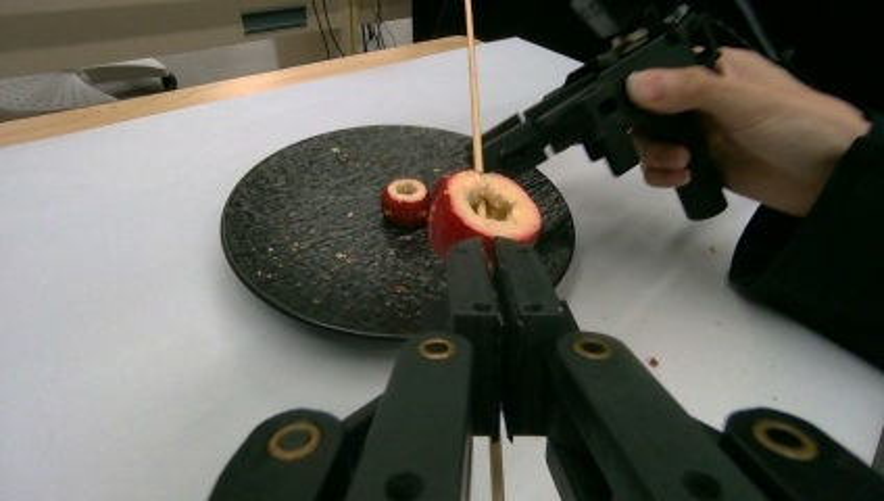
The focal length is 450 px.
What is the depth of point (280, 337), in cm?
22.4
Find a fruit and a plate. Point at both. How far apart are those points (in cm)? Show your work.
Fruit: at (407, 193), depth ≈ 28.6 cm
Plate: at (345, 270), depth ≈ 24.7 cm
Offset across the image ≈ 5.6 cm
Depth offset = 28.6 - 24.7 = 3.9 cm
Straight-line distance = √(offset across the image² + depth offset²) = √(5.6² + 3.9²) = 6.8 cm
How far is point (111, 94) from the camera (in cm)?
157.1
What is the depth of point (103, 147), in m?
0.341
